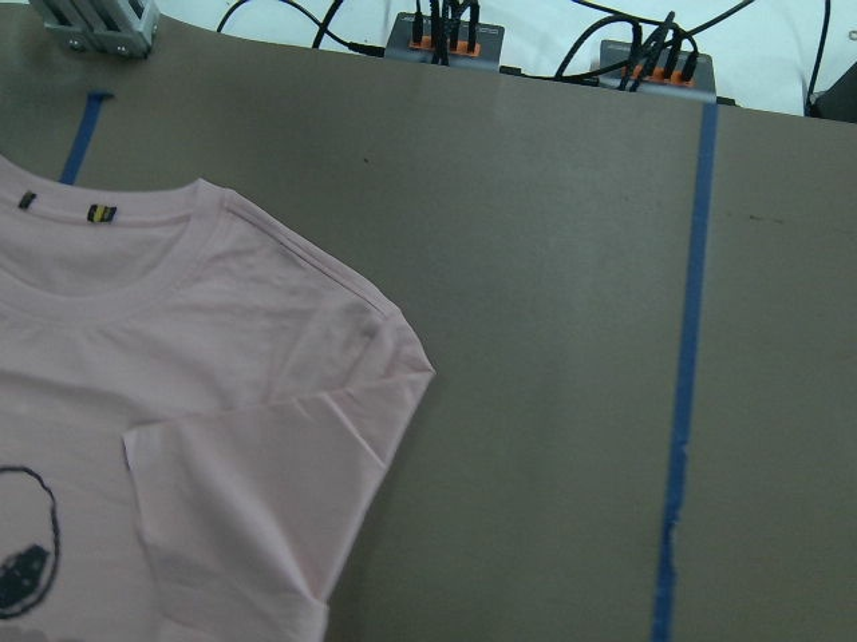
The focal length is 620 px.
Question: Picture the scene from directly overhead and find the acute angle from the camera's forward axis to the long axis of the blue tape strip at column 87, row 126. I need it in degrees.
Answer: Approx. 16°.

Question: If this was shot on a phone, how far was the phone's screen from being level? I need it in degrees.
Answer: Approx. 14°.

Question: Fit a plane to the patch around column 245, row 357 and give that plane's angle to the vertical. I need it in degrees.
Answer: Approx. 89°.

